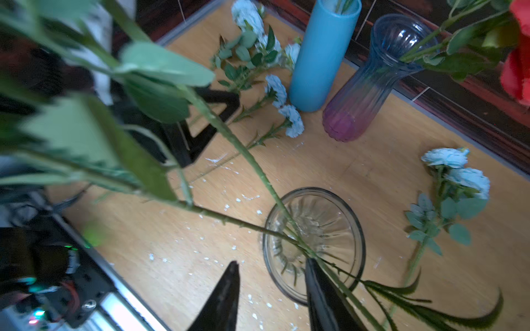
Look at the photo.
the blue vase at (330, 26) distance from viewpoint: 304 millimetres
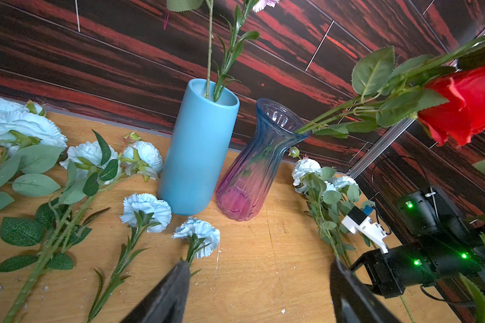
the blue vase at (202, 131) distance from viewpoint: 244 millimetres
